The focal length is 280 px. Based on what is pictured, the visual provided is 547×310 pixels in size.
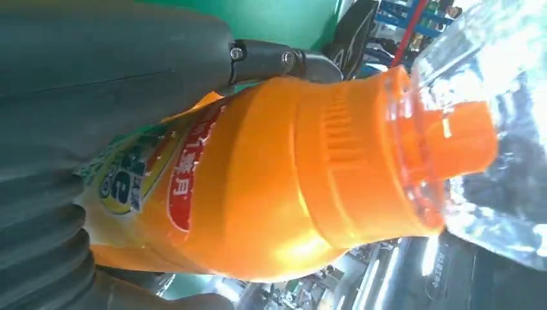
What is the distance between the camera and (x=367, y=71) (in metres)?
2.258
